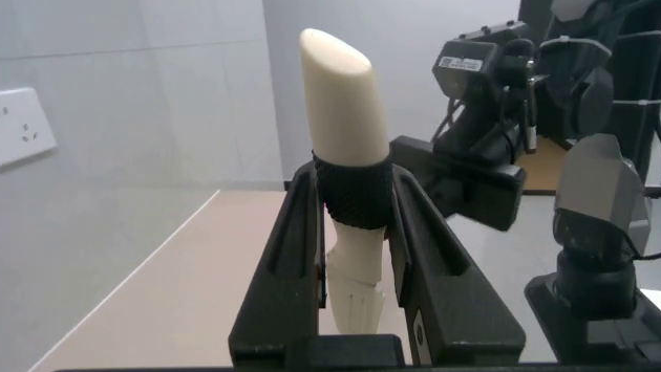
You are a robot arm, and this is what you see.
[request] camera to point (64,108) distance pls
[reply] 526 mm
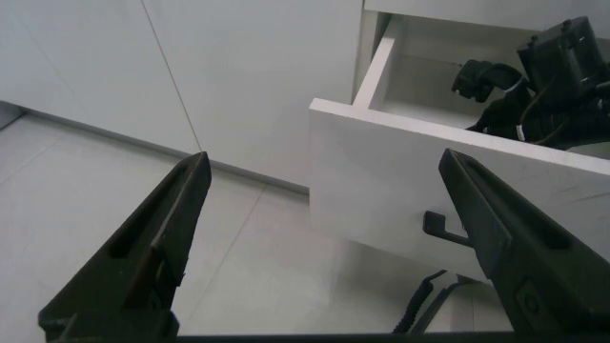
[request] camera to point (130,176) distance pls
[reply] 1004 mm
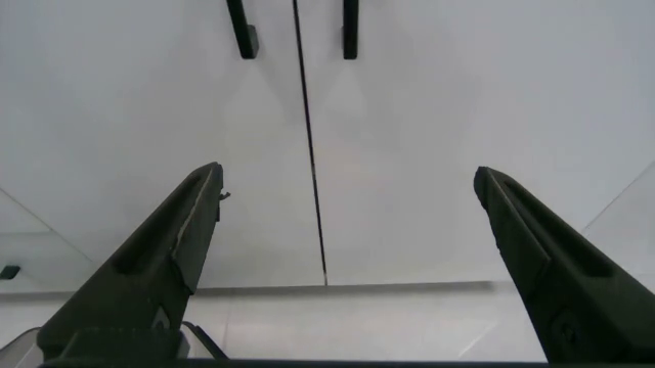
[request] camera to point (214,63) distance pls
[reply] 264 mm
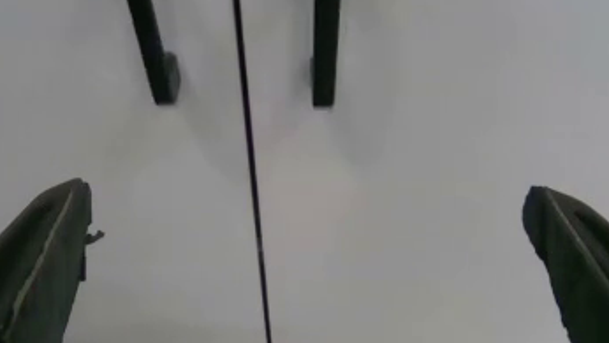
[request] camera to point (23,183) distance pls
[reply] 350 mm
